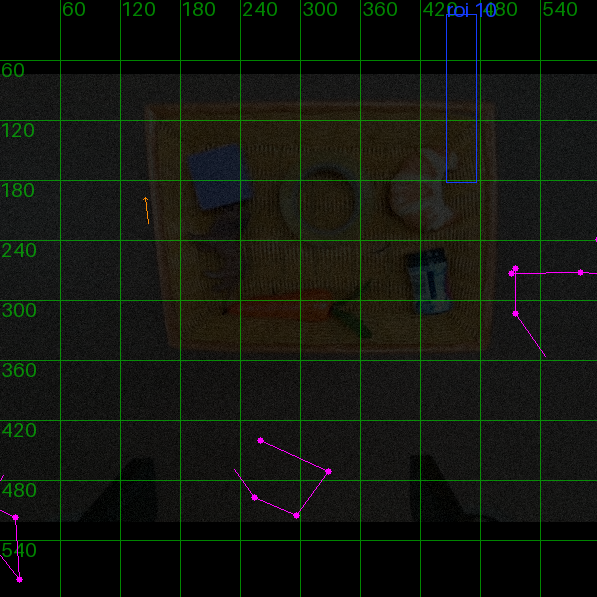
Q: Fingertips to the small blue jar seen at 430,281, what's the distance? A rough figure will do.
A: 40 cm
